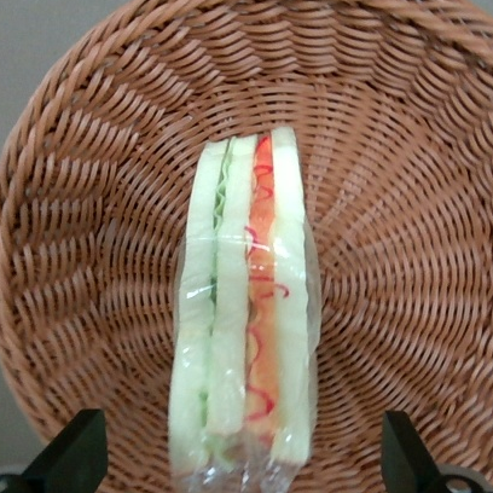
Prompt: If a hook dragged the basket at pixel (473, 250) horizontally until it lined up with the picture's centre, would it move left or right?
a. left b. right
Response: a. left

Prompt: Would cropping away the left half of this picture keep the part of the basket at pixel (473, 250) in view?
a. yes b. no
Response: a. yes

